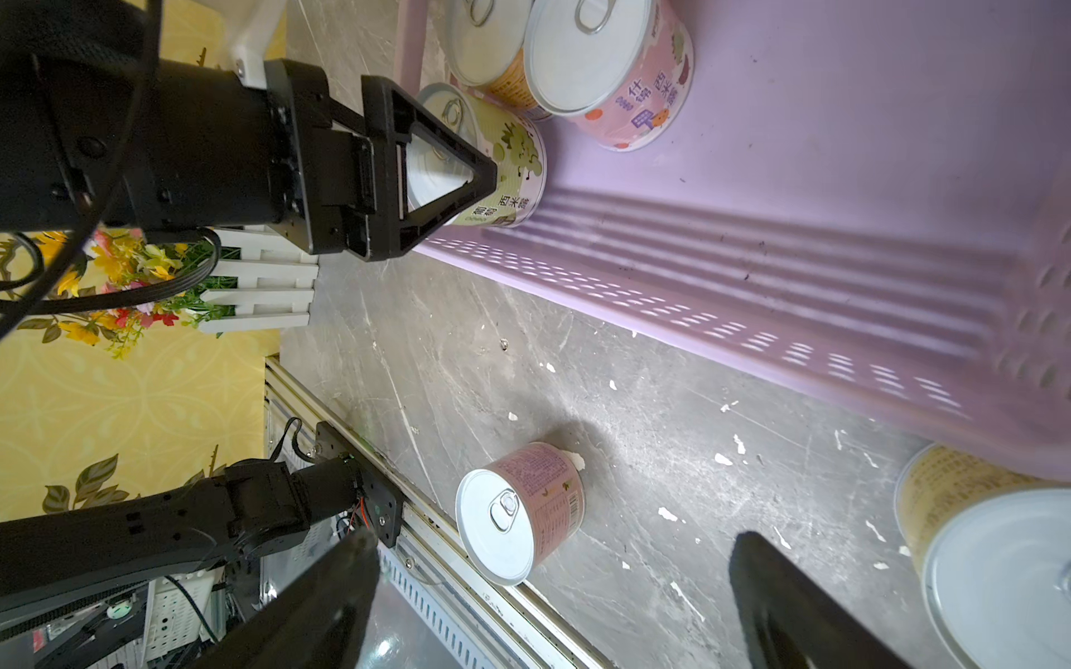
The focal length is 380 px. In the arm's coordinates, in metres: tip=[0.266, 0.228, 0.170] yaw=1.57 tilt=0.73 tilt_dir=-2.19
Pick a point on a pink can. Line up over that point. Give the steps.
Pink can: pixel (608, 52)
Where the gripper would land: (711, 410)
Offset right in the picture: about -0.038 m
Offset up in the picture: about 0.176 m
Picture right, in the arm's axes = (cos(yaw), sin(yaw)) = (cos(1.57), sin(1.57)) = (0.001, 1.000)
Picture up, in the arm's axes = (-sin(yaw), cos(yaw)) = (-1.000, 0.001)
Move = offset right * picture right + offset up * picture up = -0.038 * (0.001, 1.000) + 0.176 * (-1.000, 0.001) = (-0.176, -0.038) m
Target = tip + move = (0.266, 0.228) + (-0.176, -0.038) = (0.090, 0.190) m
Distance to move = sqrt((-0.176)^2 + (-0.038)^2) = 0.180 m
Lined up before moving (within 0.02 m)? 0.180 >= 0.02, so no
